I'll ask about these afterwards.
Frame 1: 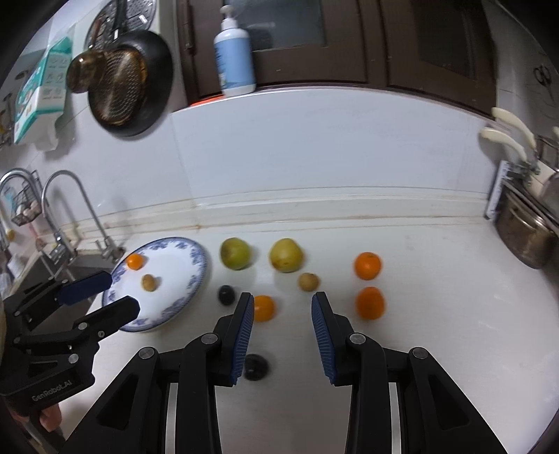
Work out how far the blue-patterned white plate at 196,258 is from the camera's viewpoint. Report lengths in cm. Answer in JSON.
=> {"answer_cm": 34.1}
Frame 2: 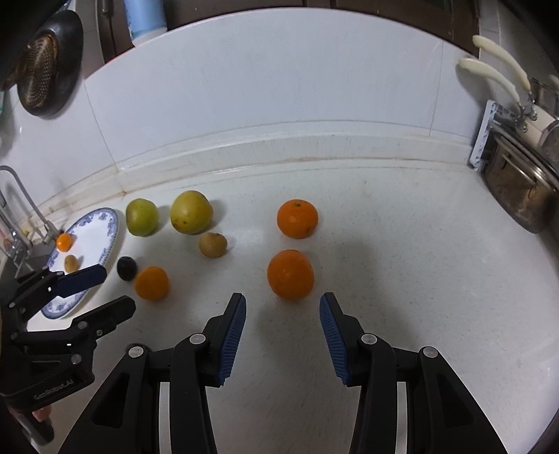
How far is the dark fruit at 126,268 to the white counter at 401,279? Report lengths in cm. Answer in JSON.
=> {"answer_cm": 28.2}
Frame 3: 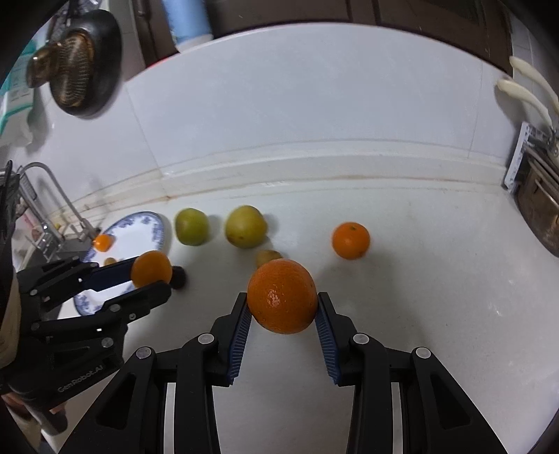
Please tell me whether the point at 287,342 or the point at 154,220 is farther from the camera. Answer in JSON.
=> {"answer": "point at 154,220"}
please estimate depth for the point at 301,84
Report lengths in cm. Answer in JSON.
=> {"answer_cm": 23.2}
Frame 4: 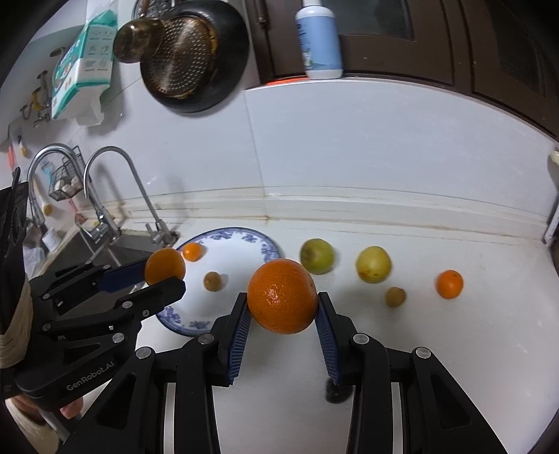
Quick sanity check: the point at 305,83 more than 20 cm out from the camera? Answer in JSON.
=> {"answer": true}
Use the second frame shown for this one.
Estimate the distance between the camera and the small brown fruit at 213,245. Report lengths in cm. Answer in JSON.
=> {"answer_cm": 19.6}
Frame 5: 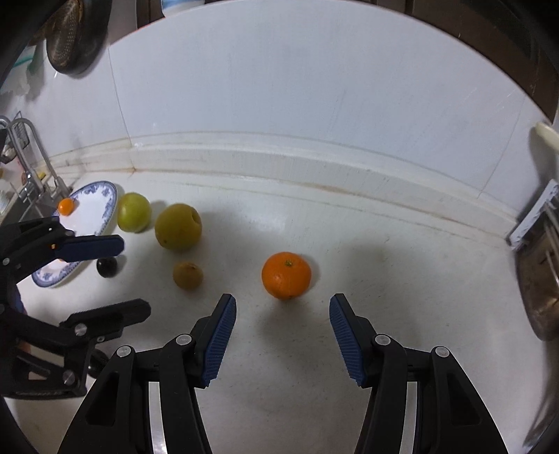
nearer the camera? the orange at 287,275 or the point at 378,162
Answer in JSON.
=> {"answer": "orange at 287,275"}
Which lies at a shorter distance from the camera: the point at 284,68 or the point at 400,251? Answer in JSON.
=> {"answer": "point at 284,68"}
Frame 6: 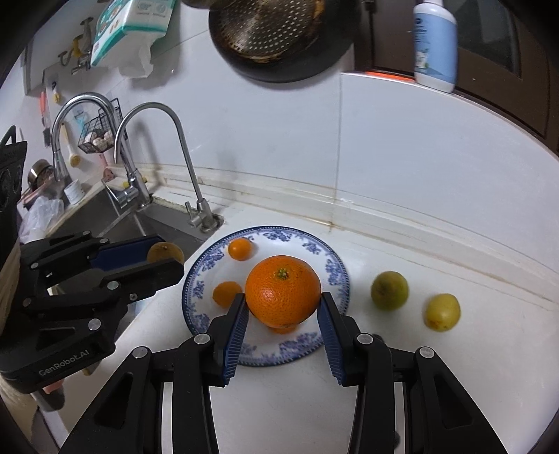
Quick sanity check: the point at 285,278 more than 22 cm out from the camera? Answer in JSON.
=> {"answer": false}
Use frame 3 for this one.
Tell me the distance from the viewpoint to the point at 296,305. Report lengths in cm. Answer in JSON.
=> {"answer_cm": 9.9}
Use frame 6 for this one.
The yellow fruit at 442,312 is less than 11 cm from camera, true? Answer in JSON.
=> {"answer": false}
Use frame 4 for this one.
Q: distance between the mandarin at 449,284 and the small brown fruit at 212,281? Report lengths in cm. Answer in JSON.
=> {"answer_cm": 32.0}
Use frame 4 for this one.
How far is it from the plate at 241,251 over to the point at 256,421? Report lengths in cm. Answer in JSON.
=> {"answer_cm": 25.5}
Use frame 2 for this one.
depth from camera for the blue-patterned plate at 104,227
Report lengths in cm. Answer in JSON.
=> {"answer_cm": 25.3}
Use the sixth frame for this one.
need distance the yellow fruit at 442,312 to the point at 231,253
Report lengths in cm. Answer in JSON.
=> {"answer_cm": 28.4}
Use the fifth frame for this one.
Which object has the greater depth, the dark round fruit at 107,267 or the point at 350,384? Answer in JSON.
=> {"answer": "dark round fruit at 107,267"}
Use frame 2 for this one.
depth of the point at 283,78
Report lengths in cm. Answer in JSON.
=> {"answer_cm": 23.1}
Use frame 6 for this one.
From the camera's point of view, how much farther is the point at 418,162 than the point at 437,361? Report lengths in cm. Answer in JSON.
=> {"answer_cm": 17.7}
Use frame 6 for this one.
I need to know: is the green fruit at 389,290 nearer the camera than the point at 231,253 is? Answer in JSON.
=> {"answer": true}
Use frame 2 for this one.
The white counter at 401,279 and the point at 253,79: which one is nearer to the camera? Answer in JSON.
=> {"answer": "white counter at 401,279"}
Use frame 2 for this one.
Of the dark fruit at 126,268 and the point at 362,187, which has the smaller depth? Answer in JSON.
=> {"answer": "dark fruit at 126,268"}
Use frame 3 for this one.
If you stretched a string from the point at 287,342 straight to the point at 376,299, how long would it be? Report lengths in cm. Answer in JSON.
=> {"answer_cm": 9.2}
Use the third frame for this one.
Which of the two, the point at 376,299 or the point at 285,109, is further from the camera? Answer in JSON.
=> {"answer": "point at 285,109"}
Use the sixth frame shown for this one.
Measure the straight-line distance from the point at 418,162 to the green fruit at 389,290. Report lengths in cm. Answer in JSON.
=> {"answer_cm": 17.3}
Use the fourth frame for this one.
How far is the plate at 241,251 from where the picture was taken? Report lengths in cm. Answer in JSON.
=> {"answer_cm": 35.0}
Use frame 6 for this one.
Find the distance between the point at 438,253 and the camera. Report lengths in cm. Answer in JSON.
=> {"answer_cm": 28.3}
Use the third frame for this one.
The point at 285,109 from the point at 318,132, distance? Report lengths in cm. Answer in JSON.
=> {"answer_cm": 5.9}
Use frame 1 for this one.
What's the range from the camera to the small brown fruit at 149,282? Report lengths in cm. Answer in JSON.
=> {"answer_cm": 28.8}
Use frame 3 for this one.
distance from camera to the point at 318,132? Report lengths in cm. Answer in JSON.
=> {"answer_cm": 28.5}
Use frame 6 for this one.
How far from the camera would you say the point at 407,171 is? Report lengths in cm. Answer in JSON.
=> {"answer_cm": 25.1}
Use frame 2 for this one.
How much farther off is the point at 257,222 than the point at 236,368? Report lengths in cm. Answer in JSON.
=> {"answer_cm": 10.1}
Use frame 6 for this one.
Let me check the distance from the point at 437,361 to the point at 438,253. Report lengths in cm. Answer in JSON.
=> {"answer_cm": 29.9}
